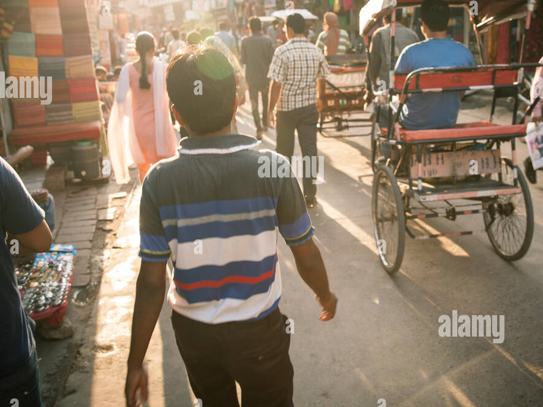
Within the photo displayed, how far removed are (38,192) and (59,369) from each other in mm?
1205

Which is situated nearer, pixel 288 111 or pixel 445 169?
pixel 445 169

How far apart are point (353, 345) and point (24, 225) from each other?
94.4 inches

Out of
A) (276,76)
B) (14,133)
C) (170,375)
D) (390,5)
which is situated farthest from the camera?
(14,133)

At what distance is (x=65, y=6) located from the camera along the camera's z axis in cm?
839

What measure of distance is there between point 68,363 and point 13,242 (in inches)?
44.6

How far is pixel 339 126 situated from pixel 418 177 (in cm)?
522

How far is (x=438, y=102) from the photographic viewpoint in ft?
15.3

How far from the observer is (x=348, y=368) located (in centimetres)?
338

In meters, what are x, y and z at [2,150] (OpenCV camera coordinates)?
(-3.80, -0.75, 7.47)

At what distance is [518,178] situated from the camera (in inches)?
175

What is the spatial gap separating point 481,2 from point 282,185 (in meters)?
5.72

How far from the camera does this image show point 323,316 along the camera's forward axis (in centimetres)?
218

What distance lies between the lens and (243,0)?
37.9m

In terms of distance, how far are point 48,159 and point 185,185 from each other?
8074 millimetres

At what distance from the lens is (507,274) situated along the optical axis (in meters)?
4.52

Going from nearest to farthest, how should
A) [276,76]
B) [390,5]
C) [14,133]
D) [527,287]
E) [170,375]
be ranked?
1. [170,375]
2. [527,287]
3. [390,5]
4. [276,76]
5. [14,133]

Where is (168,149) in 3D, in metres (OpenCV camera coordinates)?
(-1.02, -0.53, 5.16)

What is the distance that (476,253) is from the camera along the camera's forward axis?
502 cm

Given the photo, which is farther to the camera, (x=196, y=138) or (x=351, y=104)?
(x=351, y=104)

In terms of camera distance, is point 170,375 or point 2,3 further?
point 2,3

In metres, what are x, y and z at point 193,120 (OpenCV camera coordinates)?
(-0.27, -0.29, 1.82)

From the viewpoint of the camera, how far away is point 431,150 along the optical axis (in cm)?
475
